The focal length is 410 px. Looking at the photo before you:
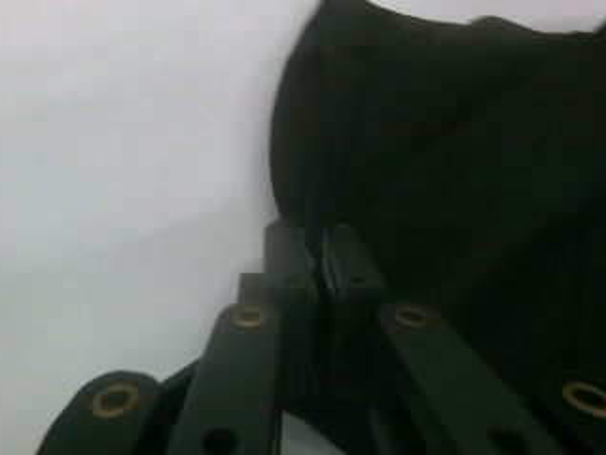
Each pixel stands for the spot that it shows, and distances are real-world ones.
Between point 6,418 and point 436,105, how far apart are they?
16.3cm

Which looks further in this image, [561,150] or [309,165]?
[561,150]

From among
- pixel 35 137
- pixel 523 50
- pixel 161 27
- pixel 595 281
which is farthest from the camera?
pixel 523 50

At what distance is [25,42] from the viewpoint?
0.388 ft

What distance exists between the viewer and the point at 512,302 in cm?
14.0

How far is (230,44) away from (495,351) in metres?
0.131

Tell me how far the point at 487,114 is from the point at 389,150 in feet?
0.188

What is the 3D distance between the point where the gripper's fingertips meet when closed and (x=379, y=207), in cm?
3.2

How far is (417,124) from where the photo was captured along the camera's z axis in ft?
0.490

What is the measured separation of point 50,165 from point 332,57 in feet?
0.306

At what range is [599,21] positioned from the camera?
19.7 centimetres

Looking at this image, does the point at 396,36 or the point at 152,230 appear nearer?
the point at 152,230

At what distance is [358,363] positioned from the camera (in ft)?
0.258

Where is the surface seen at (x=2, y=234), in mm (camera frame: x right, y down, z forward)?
(-79, 2, 100)

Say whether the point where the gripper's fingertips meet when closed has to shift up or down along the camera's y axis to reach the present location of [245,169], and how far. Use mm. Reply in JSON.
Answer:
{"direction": "up", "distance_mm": 24}

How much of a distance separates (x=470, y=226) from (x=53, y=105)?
13.7 centimetres

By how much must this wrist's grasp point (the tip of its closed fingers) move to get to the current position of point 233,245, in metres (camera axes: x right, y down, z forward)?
(-0.020, -0.001, 0.003)

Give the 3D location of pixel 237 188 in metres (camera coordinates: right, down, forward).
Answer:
(-0.020, -0.012, 0.122)

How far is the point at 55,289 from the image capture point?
0.099 metres

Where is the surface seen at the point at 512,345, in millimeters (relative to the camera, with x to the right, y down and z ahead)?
(65, 37, 134)

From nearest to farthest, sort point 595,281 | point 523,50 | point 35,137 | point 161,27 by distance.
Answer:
point 35,137
point 161,27
point 595,281
point 523,50

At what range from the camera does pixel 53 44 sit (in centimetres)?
12.1

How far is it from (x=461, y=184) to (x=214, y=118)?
0.088 m

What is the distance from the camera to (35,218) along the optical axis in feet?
0.339

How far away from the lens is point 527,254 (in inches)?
5.79

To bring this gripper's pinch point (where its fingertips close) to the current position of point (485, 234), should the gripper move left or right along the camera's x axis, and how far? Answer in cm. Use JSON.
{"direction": "right", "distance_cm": 6.1}

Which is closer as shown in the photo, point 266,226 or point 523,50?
point 266,226
